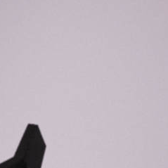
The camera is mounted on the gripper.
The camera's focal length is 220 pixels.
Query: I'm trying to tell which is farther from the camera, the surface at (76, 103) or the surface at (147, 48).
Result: the surface at (76, 103)
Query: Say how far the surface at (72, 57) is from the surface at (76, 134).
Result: 5.6 inches
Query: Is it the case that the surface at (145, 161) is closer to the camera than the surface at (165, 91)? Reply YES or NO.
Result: NO
